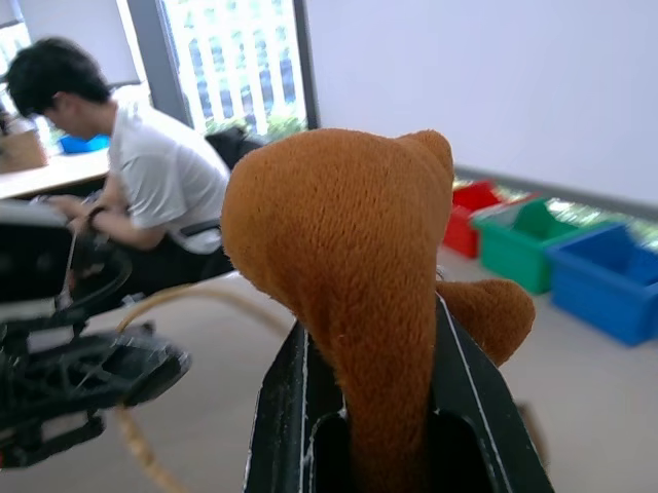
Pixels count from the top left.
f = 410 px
**Question:** At what distance from the camera does the person @ [154, 176] appear, in centimeters?
**Answer:** 105.3cm

**Question:** How far off is the plush @ [340, 257] from whoever took this picture, in centimeters?
**Answer:** 6.1cm

**Question:** What distance is the point at [152, 178] from the camera at, in centimeters?
**Answer:** 105.4cm

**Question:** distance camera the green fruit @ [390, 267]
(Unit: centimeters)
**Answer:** not in frame

